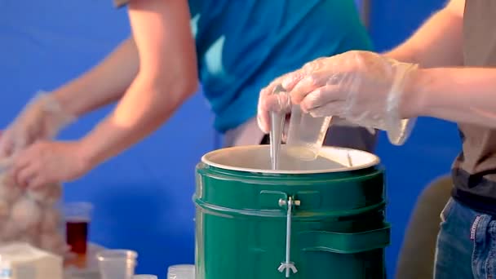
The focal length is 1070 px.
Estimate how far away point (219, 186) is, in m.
1.42
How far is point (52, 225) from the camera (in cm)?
190.8
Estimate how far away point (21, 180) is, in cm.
188.8
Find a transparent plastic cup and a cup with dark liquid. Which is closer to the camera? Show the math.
Transparent plastic cup: pixel (305, 135), depth ≈ 154.8 cm
Cup with dark liquid: pixel (77, 225), depth ≈ 202.8 cm
Compare the depths: 154.8 < 202.8
Closer to the camera: transparent plastic cup
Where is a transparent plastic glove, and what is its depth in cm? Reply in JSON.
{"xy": [352, 90], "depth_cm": 140.2}
